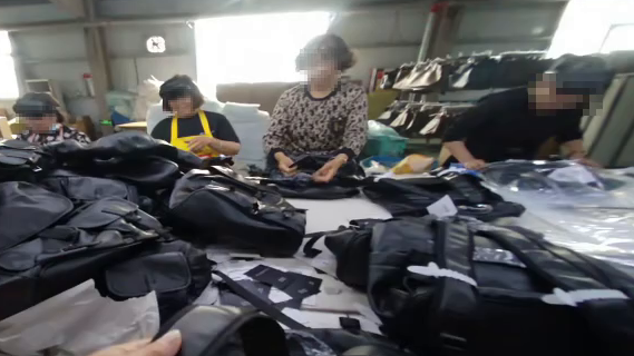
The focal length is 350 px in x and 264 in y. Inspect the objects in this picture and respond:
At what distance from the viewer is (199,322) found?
0.281 metres

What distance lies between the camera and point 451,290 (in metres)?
0.535

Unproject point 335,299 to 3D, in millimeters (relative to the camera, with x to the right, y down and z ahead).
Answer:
(38, 328, 703)

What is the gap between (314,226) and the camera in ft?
3.446

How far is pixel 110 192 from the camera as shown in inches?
30.07

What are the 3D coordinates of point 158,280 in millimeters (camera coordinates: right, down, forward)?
(-258, 227, 510)

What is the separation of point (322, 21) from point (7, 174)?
808.3 cm

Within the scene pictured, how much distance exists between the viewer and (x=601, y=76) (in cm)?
171.4

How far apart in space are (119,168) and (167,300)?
66.2 cm

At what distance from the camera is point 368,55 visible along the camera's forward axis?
9.274 metres

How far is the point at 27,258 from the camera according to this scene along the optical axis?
1.459ft

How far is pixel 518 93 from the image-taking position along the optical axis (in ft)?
6.229

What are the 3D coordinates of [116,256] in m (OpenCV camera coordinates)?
(-0.342, 0.179, 0.519)

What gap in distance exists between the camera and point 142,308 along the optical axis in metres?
0.431
